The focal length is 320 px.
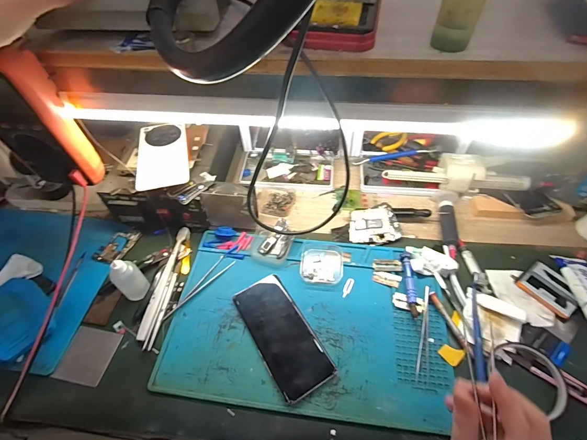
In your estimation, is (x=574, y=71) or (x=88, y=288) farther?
(x=88, y=288)

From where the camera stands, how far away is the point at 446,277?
48.8 centimetres

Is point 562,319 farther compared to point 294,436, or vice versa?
point 562,319

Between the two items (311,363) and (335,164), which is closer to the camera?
(311,363)

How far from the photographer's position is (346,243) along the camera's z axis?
0.526 metres

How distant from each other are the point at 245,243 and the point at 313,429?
0.275m

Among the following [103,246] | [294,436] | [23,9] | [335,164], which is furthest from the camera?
[335,164]

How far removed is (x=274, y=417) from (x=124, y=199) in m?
0.382

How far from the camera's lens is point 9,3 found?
255 millimetres

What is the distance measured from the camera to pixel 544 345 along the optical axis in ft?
1.373

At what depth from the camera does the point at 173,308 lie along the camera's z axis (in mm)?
467

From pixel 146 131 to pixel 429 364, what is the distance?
1.843 feet

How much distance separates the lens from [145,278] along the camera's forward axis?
47.4cm

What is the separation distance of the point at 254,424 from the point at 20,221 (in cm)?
54.6

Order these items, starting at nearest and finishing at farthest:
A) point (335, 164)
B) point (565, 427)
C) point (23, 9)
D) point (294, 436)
point (23, 9), point (294, 436), point (565, 427), point (335, 164)

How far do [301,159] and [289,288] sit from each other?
0.973ft

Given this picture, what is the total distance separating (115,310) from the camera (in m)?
0.469

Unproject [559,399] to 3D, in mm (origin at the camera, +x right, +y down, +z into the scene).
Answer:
(310, 210, 375)

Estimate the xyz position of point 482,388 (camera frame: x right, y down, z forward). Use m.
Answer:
(0.167, 0.149, 0.283)

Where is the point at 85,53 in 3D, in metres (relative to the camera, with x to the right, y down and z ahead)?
(-0.223, -0.178, 0.342)

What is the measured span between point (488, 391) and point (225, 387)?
288mm

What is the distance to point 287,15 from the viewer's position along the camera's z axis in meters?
0.127

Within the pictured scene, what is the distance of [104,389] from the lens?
15.95 inches
